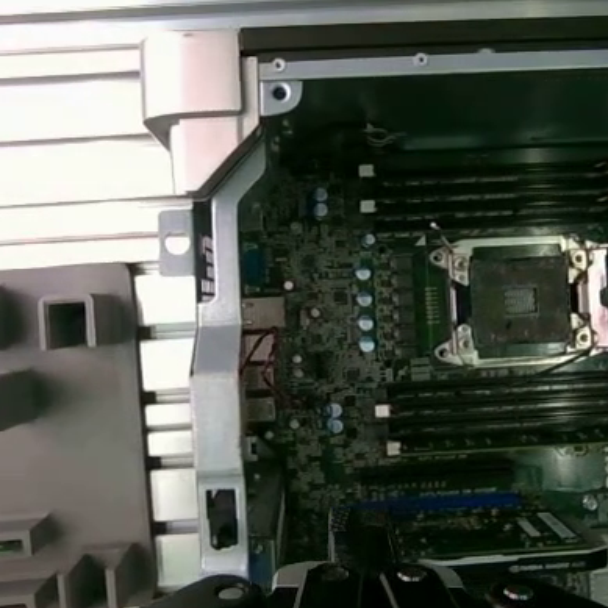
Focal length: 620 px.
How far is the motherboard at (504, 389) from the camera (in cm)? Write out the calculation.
Real size ~ 22.7 cm
Edge pixels: (501, 568), (509, 151)
Size in the image = sqrt((509 - 501)**2 + (568 - 151)**2) = 417 px
Distance = focal length * real size / size in the image = 620 * 22.7 / 417 = 33.8 cm
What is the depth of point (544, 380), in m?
0.36
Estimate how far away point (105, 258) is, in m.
0.38
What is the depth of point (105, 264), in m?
0.38
